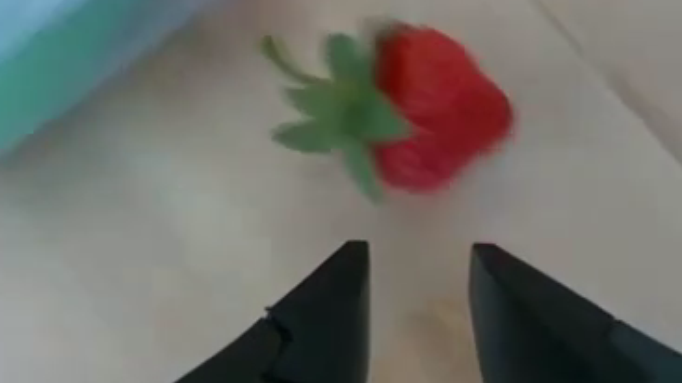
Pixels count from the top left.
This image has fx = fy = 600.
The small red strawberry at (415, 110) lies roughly 3 centimetres from the fingertips.
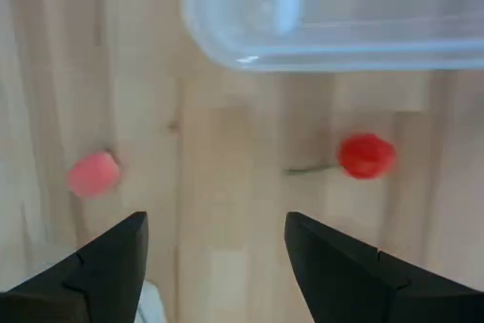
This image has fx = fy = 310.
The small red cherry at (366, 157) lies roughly 10 centimetres from the fingertips.
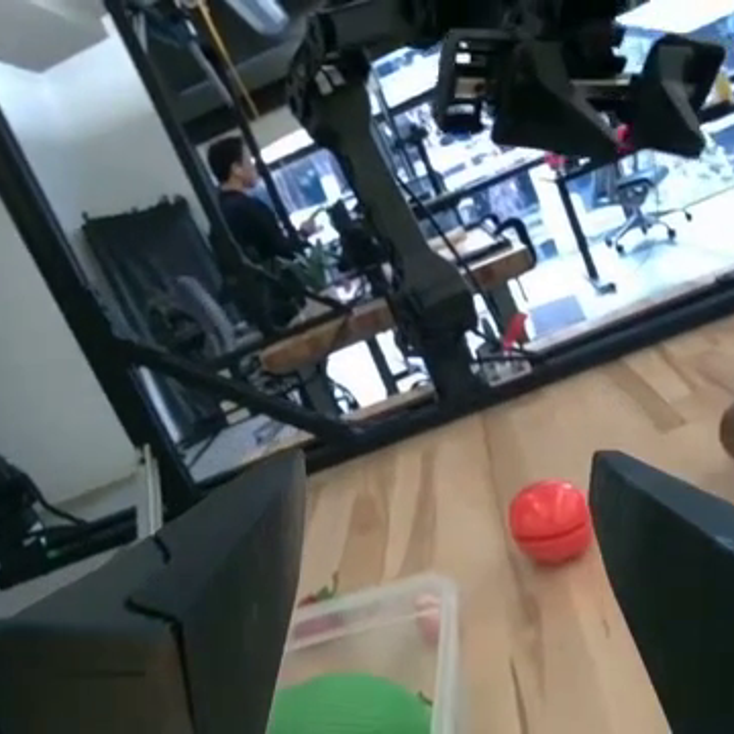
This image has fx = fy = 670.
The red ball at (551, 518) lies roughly 34 centimetres from the fingertips.
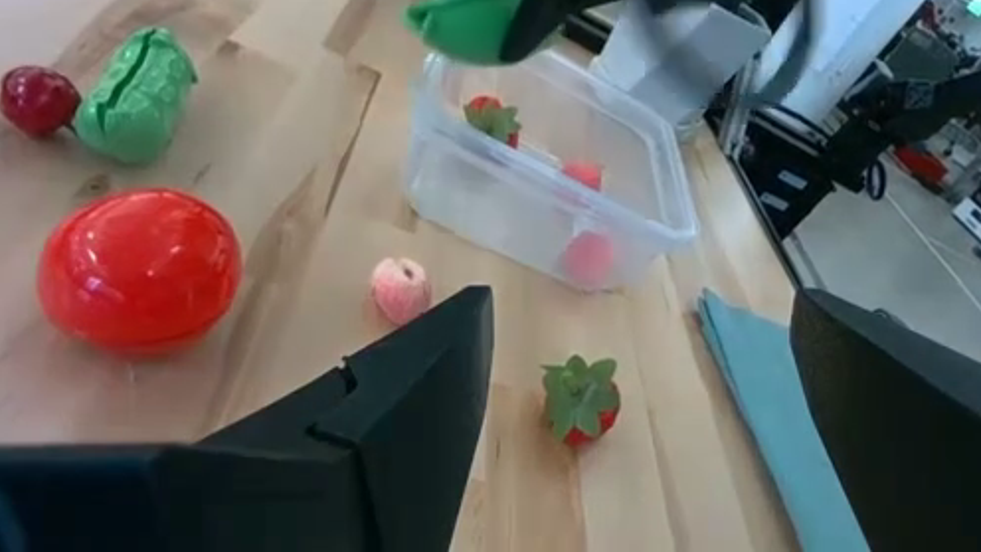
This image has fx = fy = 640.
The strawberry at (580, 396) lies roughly 19 centimetres from the fingertips.
